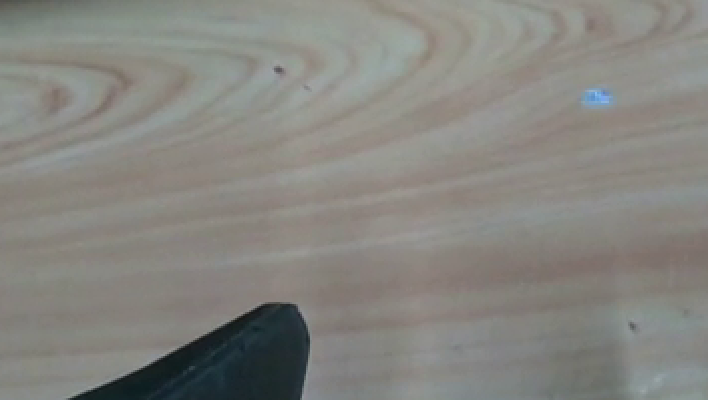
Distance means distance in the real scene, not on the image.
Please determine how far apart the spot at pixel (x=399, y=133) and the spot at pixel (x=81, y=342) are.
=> roughly 9.8 cm
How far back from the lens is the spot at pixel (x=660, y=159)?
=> roughly 21.8 cm
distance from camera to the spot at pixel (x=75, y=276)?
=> roughly 24.5 cm
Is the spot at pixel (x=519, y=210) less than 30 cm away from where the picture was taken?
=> yes
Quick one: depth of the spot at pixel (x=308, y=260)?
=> roughly 23.2 cm
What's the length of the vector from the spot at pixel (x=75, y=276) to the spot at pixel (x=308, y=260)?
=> roughly 6.2 cm
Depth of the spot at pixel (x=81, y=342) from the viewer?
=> roughly 24.0 cm
